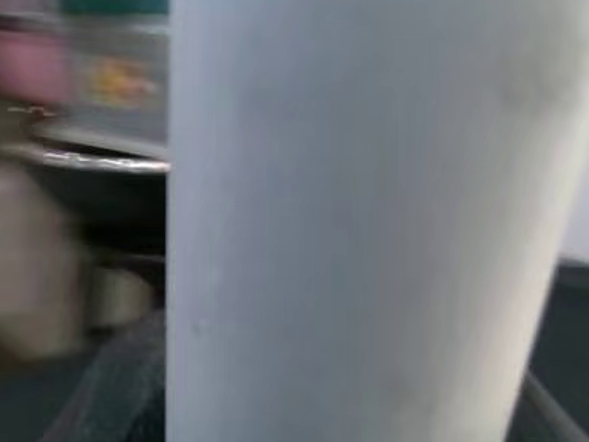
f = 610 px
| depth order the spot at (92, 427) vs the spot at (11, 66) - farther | The spot at (11, 66). |
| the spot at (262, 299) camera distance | 5.3 cm. |
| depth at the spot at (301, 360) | 5.2 cm. |
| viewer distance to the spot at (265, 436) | 5.4 cm. |
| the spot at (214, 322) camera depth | 5.4 cm. |
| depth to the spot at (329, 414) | 5.3 cm. |
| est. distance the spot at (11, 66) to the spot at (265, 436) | 97.1 cm. |
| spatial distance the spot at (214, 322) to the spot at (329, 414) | 1.3 cm. |
